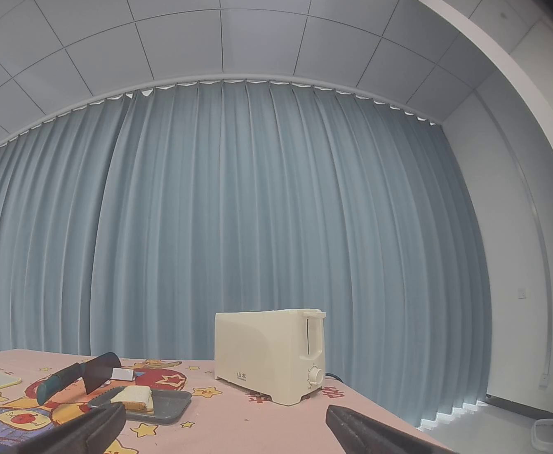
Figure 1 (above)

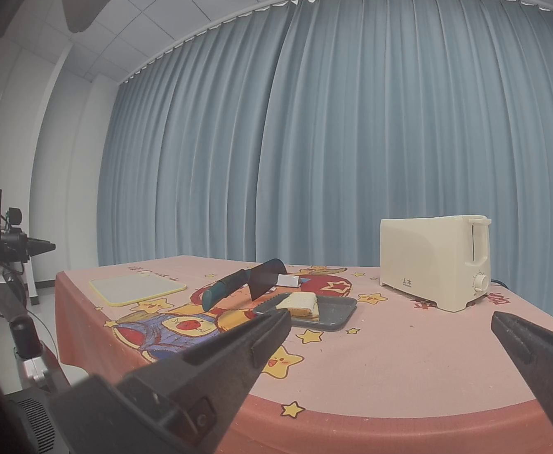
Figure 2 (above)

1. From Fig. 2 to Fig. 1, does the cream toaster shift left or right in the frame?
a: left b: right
a
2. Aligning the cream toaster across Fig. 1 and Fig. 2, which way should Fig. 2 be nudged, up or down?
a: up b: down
b
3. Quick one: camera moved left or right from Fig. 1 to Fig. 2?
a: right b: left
b
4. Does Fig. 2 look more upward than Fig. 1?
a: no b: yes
a
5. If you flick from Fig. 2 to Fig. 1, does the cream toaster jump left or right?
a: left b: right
a
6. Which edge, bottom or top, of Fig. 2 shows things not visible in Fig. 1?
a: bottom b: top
a
